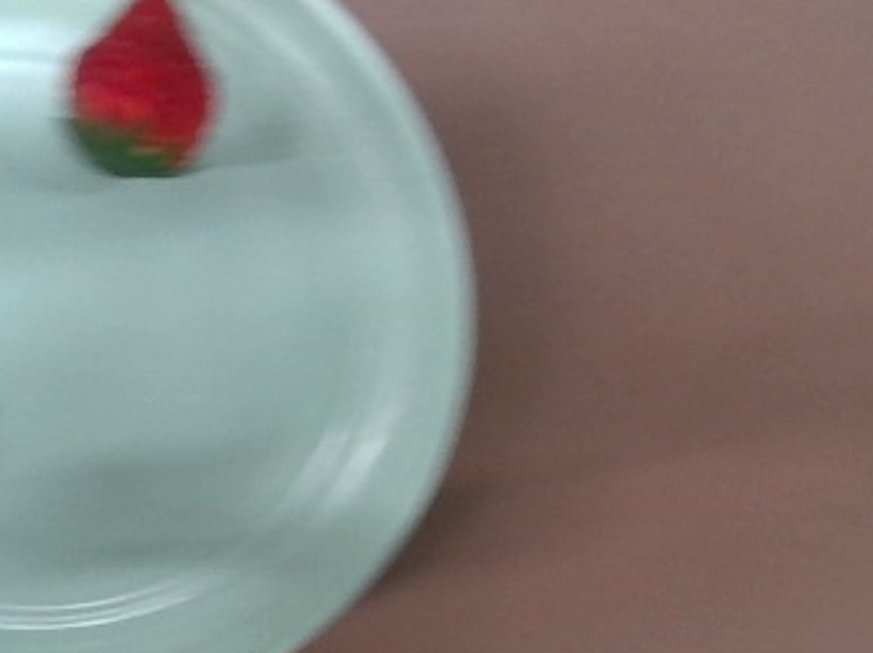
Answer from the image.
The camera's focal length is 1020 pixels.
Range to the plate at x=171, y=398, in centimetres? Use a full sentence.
From the viewpoint of this photo, the plate at x=171, y=398 is 24.8 centimetres away.
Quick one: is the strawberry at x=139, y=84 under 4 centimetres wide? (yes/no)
yes
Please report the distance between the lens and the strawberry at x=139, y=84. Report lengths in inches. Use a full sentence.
Looking through the camera, the strawberry at x=139, y=84 is about 7.9 inches away.
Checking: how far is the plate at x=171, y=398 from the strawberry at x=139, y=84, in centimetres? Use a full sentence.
Going straight from the plate at x=171, y=398 to the strawberry at x=139, y=84 covers 8.0 centimetres.
